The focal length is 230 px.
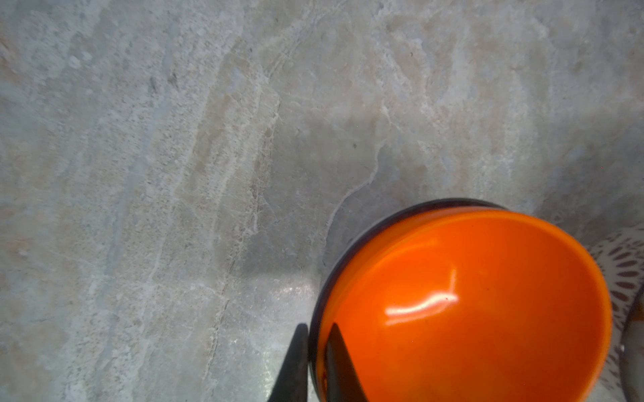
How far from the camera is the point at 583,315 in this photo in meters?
0.094

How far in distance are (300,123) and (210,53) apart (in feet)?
0.203

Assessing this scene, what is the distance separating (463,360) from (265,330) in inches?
4.51

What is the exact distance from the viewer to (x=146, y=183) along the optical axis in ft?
0.440

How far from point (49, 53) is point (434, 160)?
0.229 m

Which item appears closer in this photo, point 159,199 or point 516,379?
point 516,379

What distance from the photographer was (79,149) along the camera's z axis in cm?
12.9

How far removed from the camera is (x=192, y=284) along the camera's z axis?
5.66 inches

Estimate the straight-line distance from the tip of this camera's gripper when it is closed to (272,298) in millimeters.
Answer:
62

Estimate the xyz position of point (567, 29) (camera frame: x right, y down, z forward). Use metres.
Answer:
(0.160, -0.105, 0.143)

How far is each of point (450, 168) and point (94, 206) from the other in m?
0.222

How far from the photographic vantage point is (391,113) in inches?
5.54

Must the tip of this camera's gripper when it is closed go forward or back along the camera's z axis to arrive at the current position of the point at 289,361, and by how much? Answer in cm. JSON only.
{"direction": "back", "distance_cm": 2.3}

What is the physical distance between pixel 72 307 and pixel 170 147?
11.3cm

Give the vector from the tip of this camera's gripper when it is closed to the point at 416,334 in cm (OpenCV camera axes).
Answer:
(5.2, 1.0, 2.0)

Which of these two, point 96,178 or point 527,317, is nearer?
point 527,317

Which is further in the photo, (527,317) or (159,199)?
(159,199)

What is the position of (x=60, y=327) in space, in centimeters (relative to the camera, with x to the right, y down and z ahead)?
(-16.1, 7.1, 14.1)

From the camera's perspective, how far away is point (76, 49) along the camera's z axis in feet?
0.402

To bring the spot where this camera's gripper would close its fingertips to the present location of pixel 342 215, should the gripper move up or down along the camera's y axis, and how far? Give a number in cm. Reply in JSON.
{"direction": "up", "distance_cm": 4.5}

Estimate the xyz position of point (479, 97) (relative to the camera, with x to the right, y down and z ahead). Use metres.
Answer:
(0.105, -0.065, 0.144)

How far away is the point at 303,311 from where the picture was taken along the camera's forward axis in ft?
0.498

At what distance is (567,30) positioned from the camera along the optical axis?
143mm

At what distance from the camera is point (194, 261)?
0.142 meters

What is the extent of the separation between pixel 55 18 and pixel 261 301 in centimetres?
18.7
